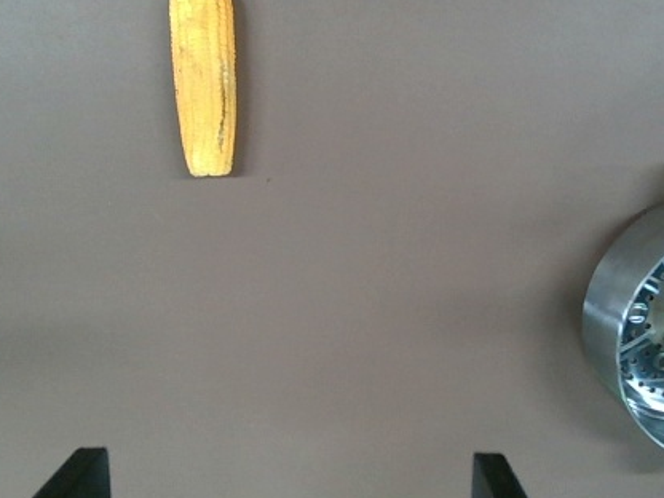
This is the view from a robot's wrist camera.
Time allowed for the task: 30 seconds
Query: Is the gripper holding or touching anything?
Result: No, the gripper's fingers are apart and nothing is between them.
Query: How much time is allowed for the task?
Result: 30 seconds
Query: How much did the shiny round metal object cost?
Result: I can't tell its price from the photo.
Query: Which way is the corn near (205, 77), left or right of the gripper jaws?
Result: Left
Query: gripper pushed 80 cm where it points... still short of the corn near (205, 77)? Write 1 for yes and 0 for no.
Result: 0
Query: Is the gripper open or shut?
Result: The gripper is open, with a wide gap between its two fingers.
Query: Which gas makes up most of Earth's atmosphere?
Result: Nitrogen makes up most of Earth's atmosphere.
